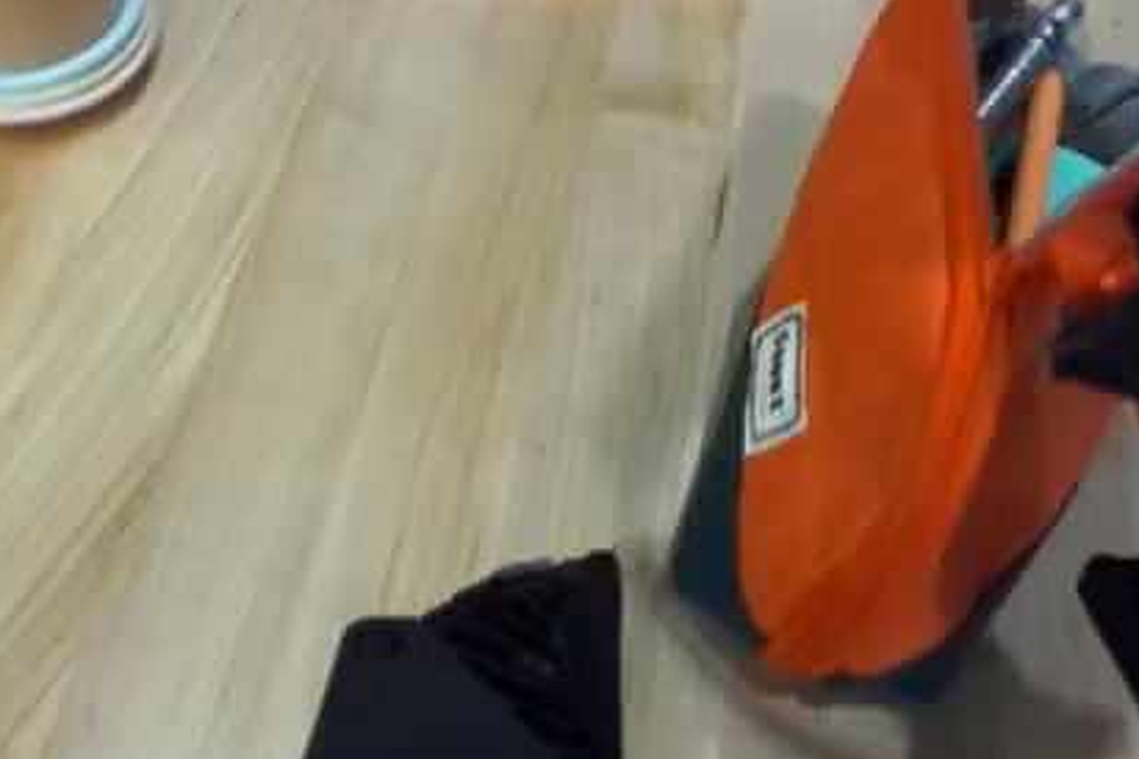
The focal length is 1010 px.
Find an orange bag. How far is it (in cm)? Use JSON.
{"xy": [877, 502], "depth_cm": 21.3}
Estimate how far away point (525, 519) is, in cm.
27.3
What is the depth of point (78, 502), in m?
0.26
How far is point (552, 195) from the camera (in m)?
0.32
